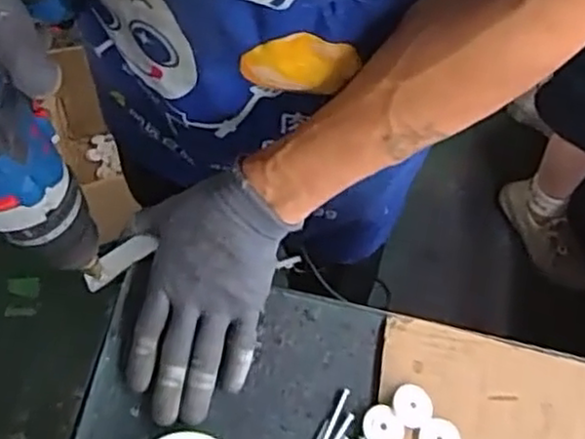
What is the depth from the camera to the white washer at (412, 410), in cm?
49.1
